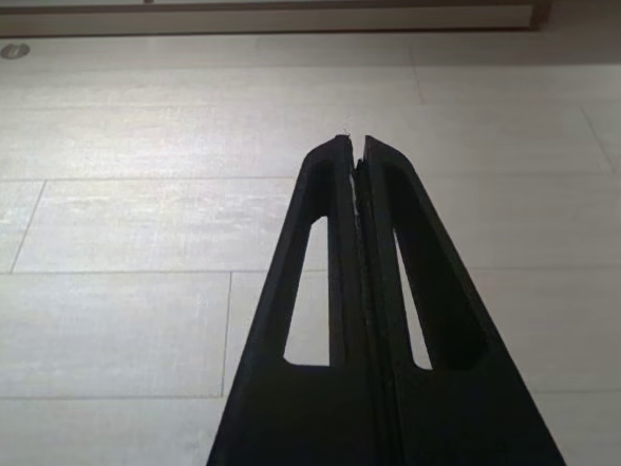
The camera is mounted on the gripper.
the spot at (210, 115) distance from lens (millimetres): 1232
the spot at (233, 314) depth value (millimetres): 932
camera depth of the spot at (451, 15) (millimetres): 1400
